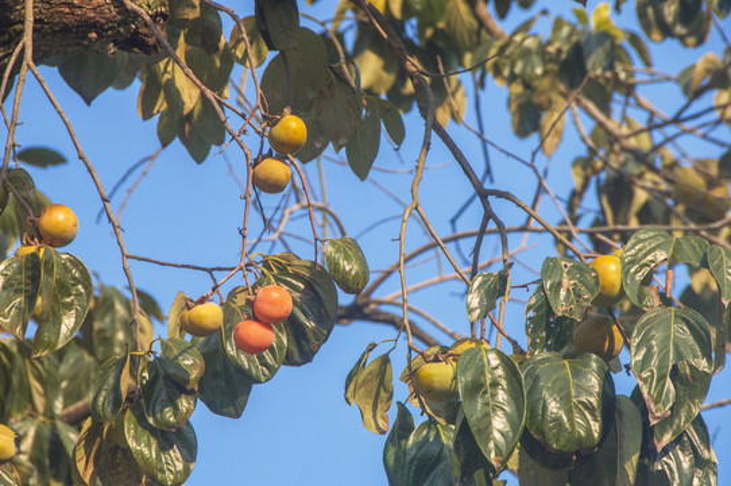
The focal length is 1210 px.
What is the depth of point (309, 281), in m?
1.20
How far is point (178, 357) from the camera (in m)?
1.09
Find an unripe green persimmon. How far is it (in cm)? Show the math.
Pixel: (598, 338)
Endpoints: (573, 331), (622, 344)
Size in the image = √((622 - 573)² + (344 - 331)²) = 51 px
True size ≈ 4.7 cm
Depth = focal length · true size / size in the image = 1210 · 4.7 / 51 = 111.5 cm
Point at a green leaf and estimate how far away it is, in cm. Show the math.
Pixel: (672, 367)
Endpoints: (670, 440), (672, 308)
Size in the image = √((672 - 670)² + (440 - 308)²) = 132 px
True size ≈ 11.6 cm
Depth = focal length · true size / size in the image = 1210 · 11.6 / 132 = 106.3 cm
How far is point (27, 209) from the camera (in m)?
1.12
